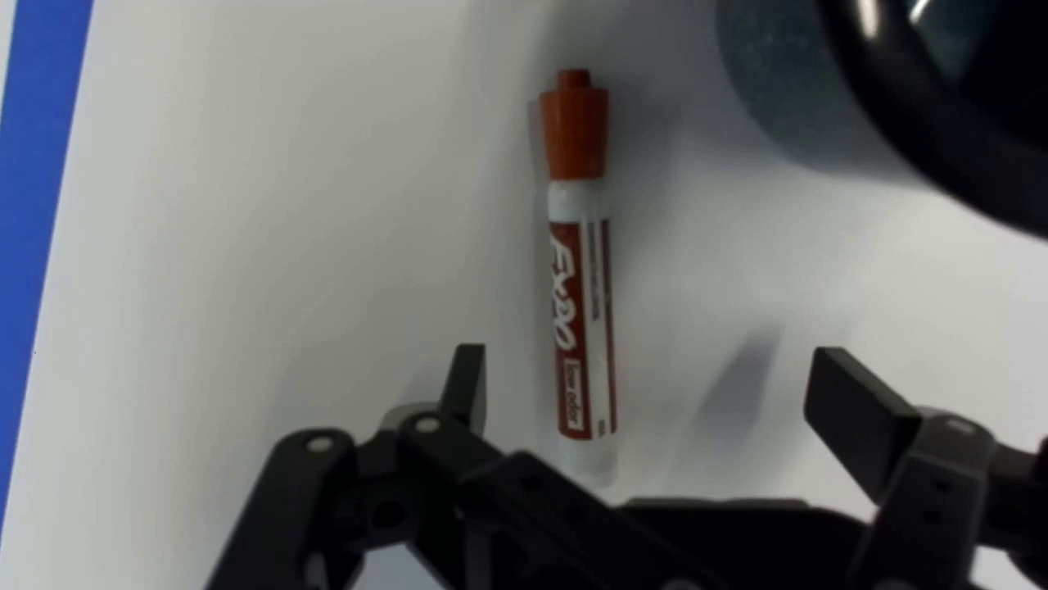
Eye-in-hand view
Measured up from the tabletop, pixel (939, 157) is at 8.8 centimetres.
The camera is 17.5 centimetres above the tabletop.
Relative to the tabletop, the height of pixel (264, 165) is 0.0 centimetres.
